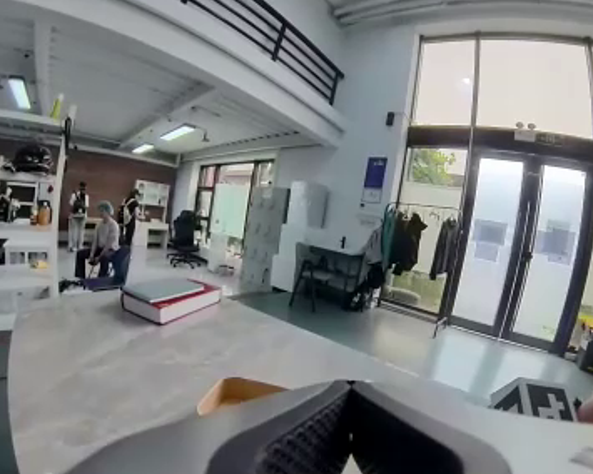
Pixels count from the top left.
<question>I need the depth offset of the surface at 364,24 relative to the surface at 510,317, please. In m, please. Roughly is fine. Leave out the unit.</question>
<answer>1.3</answer>
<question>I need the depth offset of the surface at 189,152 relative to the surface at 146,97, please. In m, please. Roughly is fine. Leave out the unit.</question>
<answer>2.9</answer>
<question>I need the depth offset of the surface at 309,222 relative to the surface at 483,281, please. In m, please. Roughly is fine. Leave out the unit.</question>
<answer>1.2</answer>
